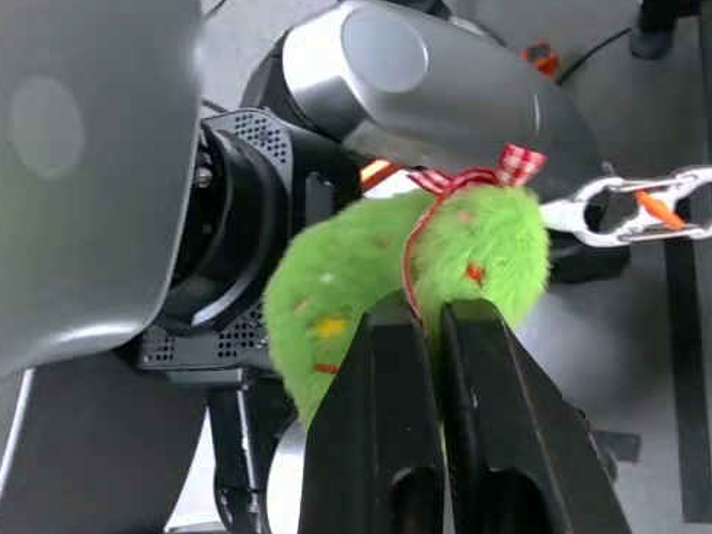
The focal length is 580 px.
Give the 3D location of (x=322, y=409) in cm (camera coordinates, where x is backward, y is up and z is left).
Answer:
(-6.9, -1.7, 0.4)

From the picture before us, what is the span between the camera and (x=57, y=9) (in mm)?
107

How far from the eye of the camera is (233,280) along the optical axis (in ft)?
0.585

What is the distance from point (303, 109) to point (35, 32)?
0.177m

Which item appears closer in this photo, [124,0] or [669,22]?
[124,0]

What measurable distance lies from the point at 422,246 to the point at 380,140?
0.647 ft

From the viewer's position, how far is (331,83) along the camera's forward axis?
267 mm

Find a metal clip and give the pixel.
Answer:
[654,202]

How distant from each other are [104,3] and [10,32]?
20 millimetres

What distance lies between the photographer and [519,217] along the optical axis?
0.106 metres

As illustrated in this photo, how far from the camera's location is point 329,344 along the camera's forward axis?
0.100 meters

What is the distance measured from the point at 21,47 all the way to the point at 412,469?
0.099m

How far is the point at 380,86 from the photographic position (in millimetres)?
272

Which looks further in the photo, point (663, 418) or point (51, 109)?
point (663, 418)

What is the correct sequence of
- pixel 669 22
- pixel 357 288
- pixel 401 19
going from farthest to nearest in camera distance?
1. pixel 669 22
2. pixel 401 19
3. pixel 357 288

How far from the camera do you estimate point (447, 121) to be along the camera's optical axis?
0.301 metres

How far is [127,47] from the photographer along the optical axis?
11.9 cm

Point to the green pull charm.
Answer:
[390,281]

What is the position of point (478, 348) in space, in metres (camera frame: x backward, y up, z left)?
(-0.075, -0.011, -0.016)
